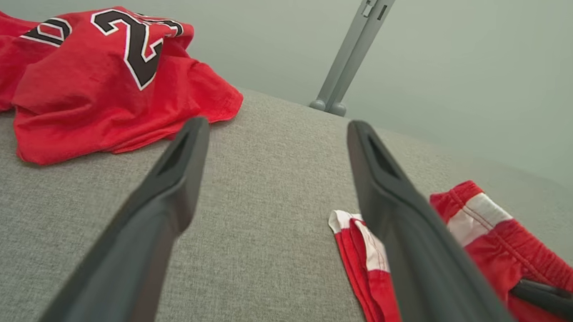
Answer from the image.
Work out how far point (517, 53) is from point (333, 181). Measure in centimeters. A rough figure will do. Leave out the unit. 68
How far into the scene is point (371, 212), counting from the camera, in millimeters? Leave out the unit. 93
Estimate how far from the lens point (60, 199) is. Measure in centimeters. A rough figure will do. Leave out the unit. 22
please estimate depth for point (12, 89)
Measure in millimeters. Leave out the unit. 236
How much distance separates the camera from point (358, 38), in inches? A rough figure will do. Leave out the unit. 28
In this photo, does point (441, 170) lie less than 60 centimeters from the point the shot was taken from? yes
